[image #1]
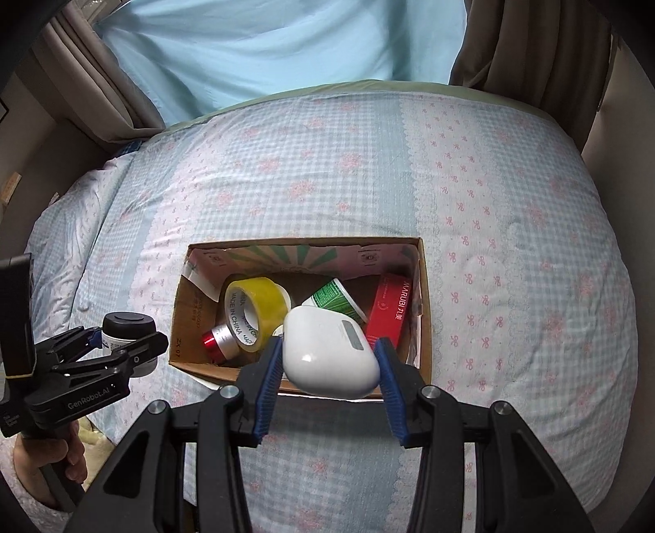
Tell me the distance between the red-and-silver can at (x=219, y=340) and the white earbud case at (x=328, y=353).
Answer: 269 millimeters
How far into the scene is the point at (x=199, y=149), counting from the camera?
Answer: 573 millimeters
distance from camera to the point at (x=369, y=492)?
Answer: 250 millimeters
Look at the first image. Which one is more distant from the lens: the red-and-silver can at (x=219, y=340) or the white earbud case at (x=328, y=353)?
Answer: the red-and-silver can
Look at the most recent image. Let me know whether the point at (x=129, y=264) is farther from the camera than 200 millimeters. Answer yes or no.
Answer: yes
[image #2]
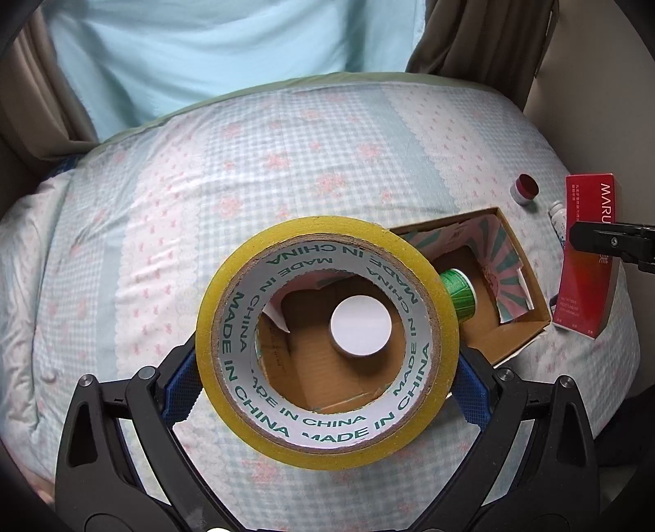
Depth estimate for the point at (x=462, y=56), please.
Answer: 548 millimeters
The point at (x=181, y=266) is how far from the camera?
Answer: 344 millimeters
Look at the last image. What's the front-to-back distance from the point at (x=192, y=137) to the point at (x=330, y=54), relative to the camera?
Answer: 227 millimeters
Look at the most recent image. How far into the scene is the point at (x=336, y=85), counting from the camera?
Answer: 543 millimeters
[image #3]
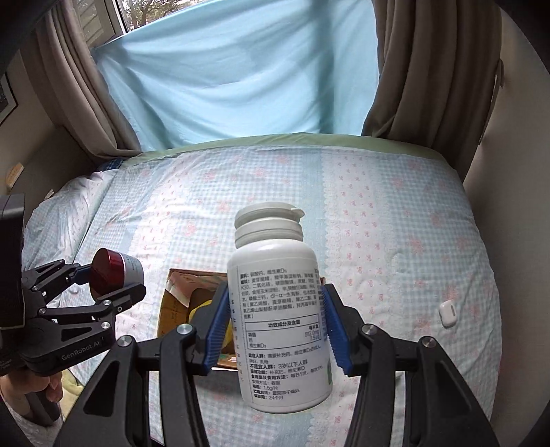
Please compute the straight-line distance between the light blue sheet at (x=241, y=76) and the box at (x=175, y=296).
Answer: 858 millimeters
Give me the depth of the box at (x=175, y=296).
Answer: 404 millimeters
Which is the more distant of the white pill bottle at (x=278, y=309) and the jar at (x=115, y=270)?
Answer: the jar
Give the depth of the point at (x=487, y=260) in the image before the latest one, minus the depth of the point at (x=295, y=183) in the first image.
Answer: -132 millimeters
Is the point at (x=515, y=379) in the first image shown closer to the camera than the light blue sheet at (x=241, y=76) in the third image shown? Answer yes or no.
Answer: yes
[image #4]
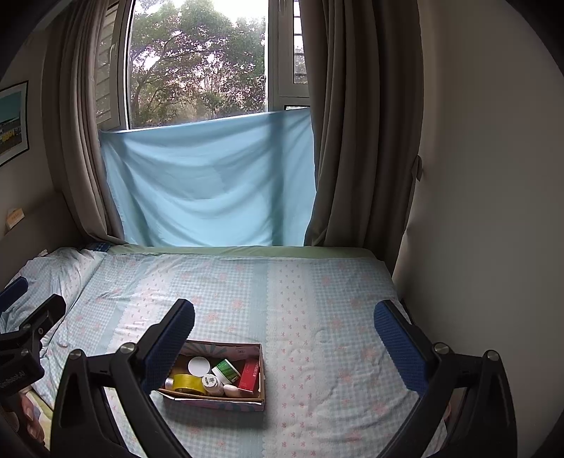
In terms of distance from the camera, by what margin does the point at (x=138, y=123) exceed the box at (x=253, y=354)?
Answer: 340 millimeters
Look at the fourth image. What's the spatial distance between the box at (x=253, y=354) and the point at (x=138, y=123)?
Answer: 1309 millimeters
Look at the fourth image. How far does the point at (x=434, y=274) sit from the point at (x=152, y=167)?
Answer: 1514 millimeters
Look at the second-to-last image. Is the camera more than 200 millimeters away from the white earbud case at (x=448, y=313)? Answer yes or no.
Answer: yes
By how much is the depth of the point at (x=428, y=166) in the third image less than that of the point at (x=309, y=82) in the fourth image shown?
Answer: 160 millimeters
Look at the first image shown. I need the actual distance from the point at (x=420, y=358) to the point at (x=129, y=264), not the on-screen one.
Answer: 667 millimeters
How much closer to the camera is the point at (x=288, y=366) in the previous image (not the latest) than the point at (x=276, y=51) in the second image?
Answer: 564 millimeters
